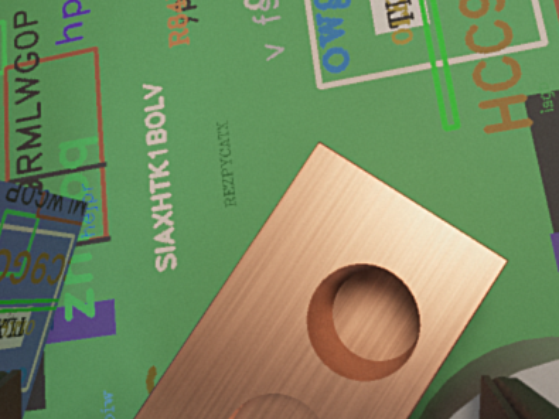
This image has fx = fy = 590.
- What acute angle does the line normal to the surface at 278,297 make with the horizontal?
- 90 degrees
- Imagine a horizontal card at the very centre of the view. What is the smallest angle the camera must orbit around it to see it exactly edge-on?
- 74 degrees
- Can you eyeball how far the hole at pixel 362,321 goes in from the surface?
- 3.7cm
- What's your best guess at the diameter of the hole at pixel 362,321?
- 2.6cm
